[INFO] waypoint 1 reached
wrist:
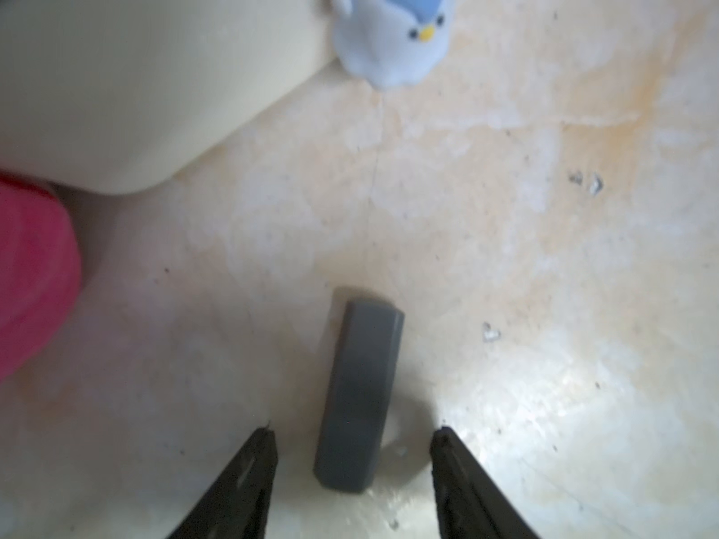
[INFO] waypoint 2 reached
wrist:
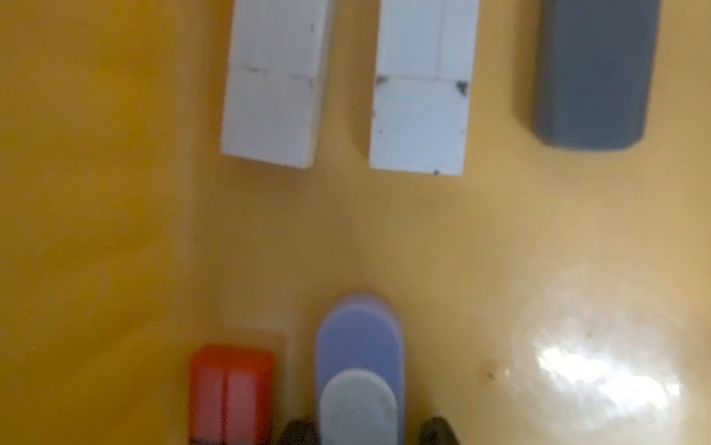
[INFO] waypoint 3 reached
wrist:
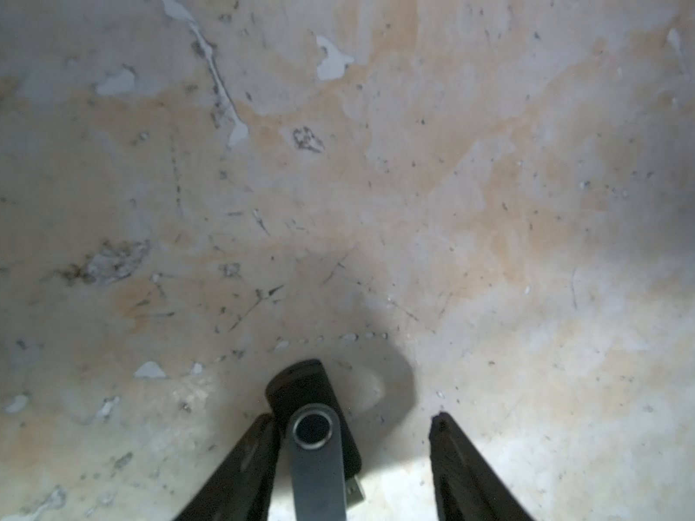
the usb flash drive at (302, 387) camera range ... 9 cm
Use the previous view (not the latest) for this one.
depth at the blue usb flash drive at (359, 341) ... 8 cm
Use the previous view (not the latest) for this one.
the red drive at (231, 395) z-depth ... 10 cm
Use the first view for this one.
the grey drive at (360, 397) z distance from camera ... 9 cm
